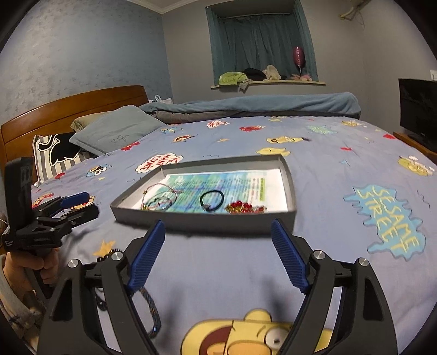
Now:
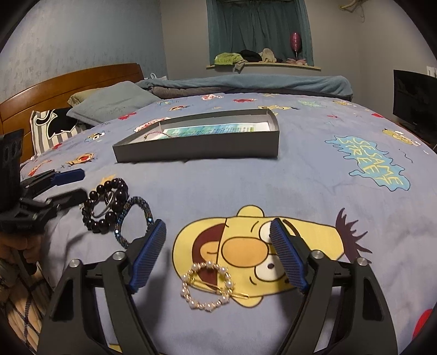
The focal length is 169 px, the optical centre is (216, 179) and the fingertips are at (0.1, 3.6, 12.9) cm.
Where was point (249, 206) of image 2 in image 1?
[257, 309]
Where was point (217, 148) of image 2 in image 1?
[223, 227]
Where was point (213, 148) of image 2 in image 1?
[219, 227]
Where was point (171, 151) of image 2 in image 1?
[172, 224]
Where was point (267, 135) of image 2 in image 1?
[281, 216]
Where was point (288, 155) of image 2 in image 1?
[304, 231]
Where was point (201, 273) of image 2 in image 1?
out of view
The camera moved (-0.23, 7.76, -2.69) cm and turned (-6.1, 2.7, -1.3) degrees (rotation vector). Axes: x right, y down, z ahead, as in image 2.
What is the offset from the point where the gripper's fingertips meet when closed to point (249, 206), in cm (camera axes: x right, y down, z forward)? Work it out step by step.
Match in image 1: (257, 309)
Lens distortion: too large to triangulate
Estimated depth ~ 15.2 cm
Right of the camera ~ 3.1 cm
Down from the camera ~ 2.5 cm
From the fingertips = (right, down, depth) - fingertips = (3.1, 2.5, 15.2) - (0.1, 3.6, 12.9) = (3.0, -1.1, 2.3) cm
If I closed now, would that point be between the fingertips? no
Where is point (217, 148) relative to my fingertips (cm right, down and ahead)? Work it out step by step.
Match in image 1: (223, 227)
Lens distortion: small
With the camera's turn undone = (223, 227) rotated by (6.1, -2.7, 1.3) degrees = (214, 208)
Shift in y = 208 - 148 = 60 px
Pixels from centre = 208 - 179 = 29 px
Depth = (focal length * move down - pixels from centre * move ahead) / shift = (169 * 7.76 - 29 * (-2.69)) / 60 = (1311.44 - (-78.01)) / 60 = 1389.45 / 60 = 23.2 cm
Right of the camera = (x - centre x) * depth / focal length = (217 - 216) * 23.2 / 169 = 0.1 cm
Down from the camera = (y - centre y) * depth / focal length = (148 - 179) * 23.2 / 169 = -4.3 cm
From the fingertips = (right, down, depth) - fingertips = (0.1, -4.3, 23.2) - (0.1, 3.6, 12.9) = (0.0, -7.9, 10.3) cm
If I closed now, would that point be between the fingertips? no
